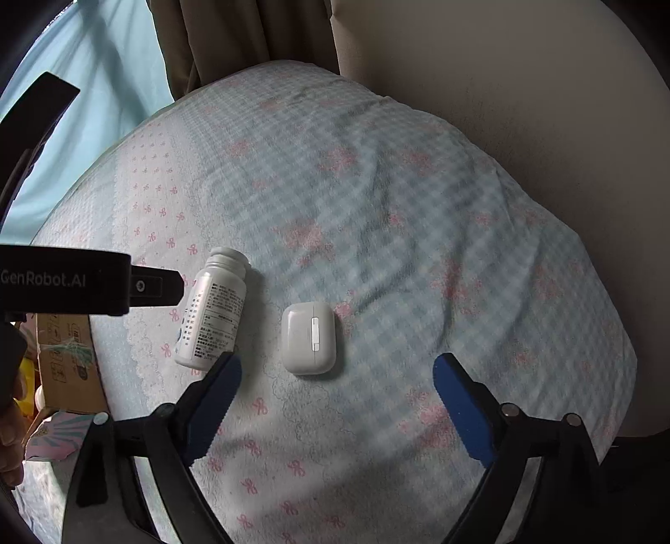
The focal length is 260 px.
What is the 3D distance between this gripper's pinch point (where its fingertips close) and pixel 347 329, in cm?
7.7

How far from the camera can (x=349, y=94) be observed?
0.354m

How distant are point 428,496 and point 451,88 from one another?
636 mm

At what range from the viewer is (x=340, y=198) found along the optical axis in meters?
0.254

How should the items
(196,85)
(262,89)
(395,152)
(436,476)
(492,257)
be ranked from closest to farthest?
(436,476)
(492,257)
(395,152)
(262,89)
(196,85)

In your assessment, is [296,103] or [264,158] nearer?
[264,158]

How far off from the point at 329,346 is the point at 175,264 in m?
0.198

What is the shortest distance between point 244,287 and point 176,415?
15.6 centimetres

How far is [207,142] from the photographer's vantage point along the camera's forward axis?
0.327 metres

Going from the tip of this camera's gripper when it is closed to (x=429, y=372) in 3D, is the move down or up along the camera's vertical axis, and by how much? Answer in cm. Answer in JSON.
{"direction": "down", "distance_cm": 3.0}

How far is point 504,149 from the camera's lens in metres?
0.358

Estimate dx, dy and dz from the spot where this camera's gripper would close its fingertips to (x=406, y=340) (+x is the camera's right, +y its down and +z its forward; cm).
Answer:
(5.5, 0.6, 6.5)

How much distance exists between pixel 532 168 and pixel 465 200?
26.3cm

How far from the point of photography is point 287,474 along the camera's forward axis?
6.31 inches

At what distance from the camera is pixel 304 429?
0.176 meters

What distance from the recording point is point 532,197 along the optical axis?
360 mm

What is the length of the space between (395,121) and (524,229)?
22.8cm

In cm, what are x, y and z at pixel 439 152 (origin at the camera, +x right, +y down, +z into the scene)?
(13.0, -16.8, 27.2)

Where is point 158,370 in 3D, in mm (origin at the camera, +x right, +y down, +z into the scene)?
(-180, 85, 205)

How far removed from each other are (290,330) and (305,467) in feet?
0.365

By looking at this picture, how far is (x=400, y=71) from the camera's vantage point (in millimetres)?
441

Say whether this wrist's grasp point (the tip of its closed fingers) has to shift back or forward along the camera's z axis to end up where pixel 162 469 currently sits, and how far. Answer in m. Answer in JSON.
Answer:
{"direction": "back", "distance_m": 0.087}

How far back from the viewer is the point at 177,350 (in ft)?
0.563

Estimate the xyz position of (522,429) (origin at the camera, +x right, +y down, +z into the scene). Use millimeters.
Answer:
(58, 44, 54)

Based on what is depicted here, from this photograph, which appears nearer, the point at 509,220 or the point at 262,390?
the point at 262,390

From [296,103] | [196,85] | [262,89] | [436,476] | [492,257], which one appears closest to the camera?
[436,476]
